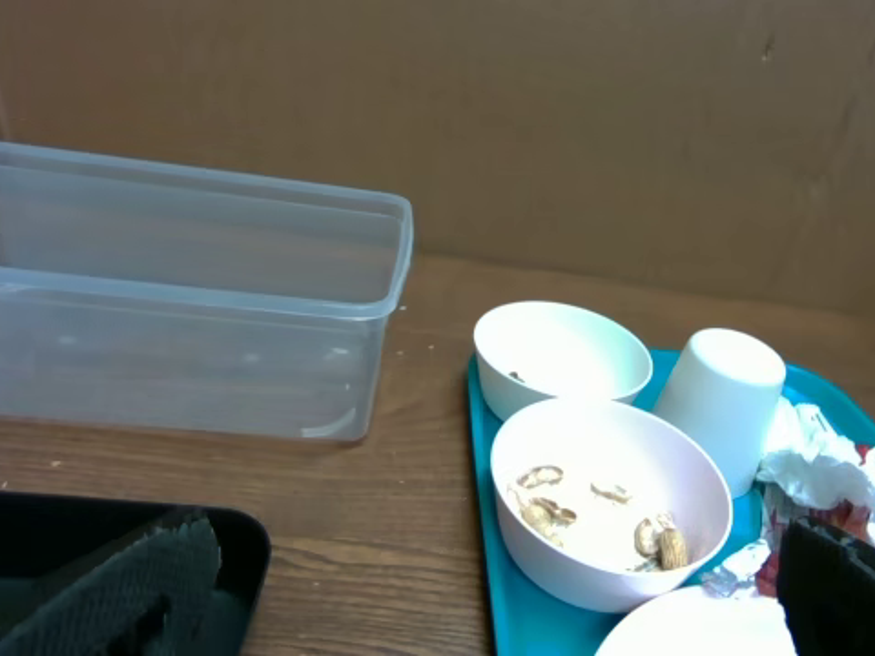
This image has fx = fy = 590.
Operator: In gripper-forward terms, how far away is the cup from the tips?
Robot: ~212 mm.
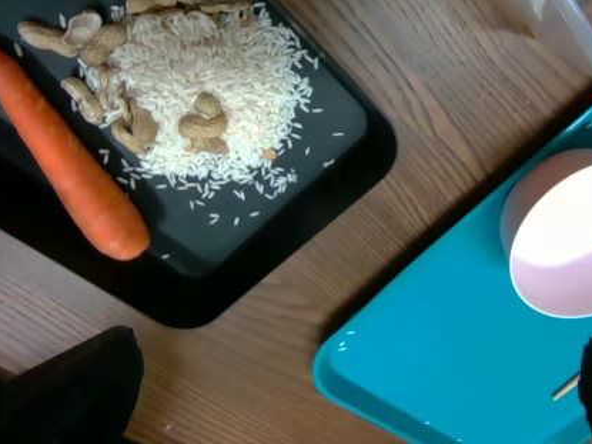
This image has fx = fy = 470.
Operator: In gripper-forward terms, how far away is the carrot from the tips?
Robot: ~158 mm.
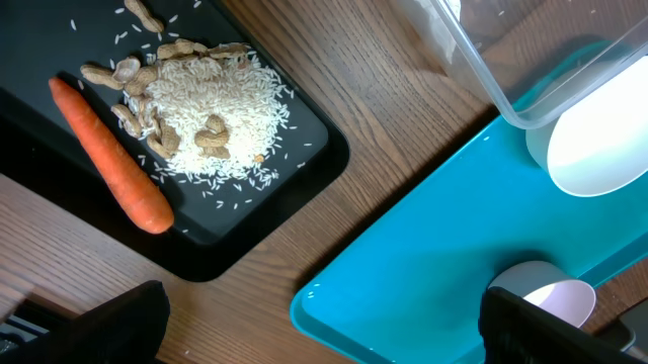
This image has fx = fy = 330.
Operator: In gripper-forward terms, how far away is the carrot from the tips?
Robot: ~158 mm.
